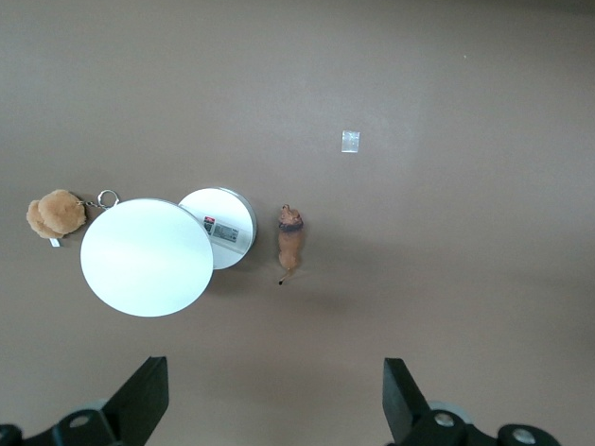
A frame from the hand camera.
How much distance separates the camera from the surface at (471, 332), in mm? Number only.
567
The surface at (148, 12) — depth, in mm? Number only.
511
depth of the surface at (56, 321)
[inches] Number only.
23.1
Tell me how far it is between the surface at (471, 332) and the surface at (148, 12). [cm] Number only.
67.1
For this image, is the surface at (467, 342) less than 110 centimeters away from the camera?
yes
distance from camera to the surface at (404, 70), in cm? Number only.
51.2
